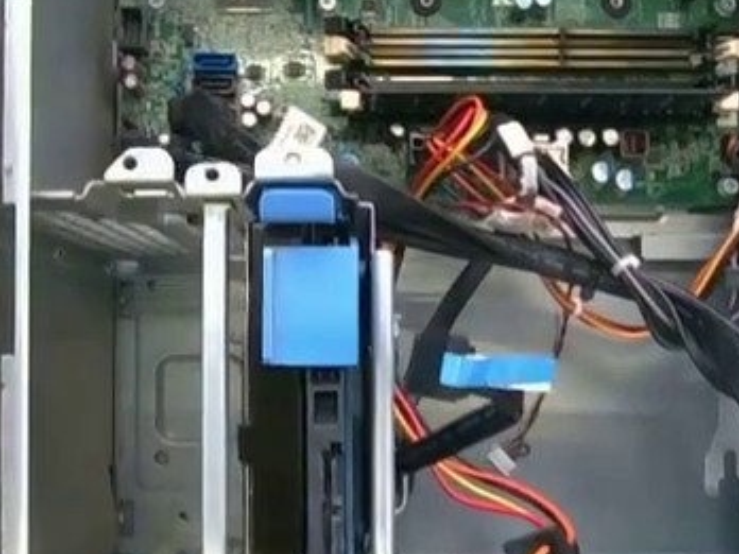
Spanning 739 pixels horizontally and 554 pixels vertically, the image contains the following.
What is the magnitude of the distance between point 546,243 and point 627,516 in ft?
0.429

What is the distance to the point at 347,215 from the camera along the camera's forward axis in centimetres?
19.3

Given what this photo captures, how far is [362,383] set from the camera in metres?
0.197

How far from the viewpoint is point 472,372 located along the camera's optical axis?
0.170 m

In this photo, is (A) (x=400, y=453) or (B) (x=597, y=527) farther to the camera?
(B) (x=597, y=527)

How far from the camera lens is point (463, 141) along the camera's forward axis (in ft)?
0.872

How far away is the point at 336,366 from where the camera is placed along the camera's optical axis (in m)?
0.189

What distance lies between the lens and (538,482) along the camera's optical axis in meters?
0.340

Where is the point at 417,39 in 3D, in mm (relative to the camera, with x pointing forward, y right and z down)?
(328, 18, -91)

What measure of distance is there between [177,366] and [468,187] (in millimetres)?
138

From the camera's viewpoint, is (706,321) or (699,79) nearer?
(706,321)

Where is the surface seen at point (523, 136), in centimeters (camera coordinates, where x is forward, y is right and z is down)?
(27.2, 4.9, -4.4)

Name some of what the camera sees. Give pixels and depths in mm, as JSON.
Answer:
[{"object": "disk", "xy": [308, 480], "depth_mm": 189}]

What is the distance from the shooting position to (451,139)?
263 millimetres

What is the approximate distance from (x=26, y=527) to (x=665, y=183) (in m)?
0.263

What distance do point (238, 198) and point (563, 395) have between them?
19.9 centimetres

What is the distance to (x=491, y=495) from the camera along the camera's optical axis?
0.250m
